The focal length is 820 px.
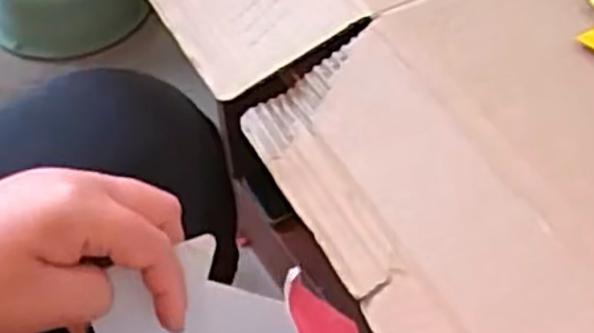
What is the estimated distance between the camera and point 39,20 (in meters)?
1.194

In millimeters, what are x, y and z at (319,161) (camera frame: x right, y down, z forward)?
(14, -3, 511)

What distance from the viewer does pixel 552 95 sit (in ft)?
1.655

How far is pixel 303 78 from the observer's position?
54.4 centimetres

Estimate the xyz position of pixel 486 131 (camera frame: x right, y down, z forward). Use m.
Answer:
(0.114, -0.021, 0.489)

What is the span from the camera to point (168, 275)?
374 mm

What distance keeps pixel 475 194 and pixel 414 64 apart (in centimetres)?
10.3

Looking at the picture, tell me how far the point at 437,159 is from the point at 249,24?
17.8 centimetres

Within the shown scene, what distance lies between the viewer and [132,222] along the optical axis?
0.367 meters

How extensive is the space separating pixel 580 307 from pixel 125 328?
9.05 inches

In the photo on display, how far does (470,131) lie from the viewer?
48.9 centimetres

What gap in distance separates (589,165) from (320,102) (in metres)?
0.171

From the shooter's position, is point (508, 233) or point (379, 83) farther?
point (379, 83)

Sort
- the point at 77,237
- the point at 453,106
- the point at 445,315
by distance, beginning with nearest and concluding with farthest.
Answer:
the point at 77,237
the point at 445,315
the point at 453,106

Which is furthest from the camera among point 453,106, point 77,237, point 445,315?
point 453,106

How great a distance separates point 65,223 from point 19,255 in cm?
2.2

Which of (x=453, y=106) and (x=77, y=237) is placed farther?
(x=453, y=106)

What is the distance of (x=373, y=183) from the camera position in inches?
19.46

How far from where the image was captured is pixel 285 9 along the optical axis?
575 mm

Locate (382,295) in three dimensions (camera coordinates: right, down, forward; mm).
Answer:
(48, 71, 456)

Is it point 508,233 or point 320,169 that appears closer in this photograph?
point 508,233

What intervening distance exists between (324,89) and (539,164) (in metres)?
0.147

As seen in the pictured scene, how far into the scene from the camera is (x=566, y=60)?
52.1 cm
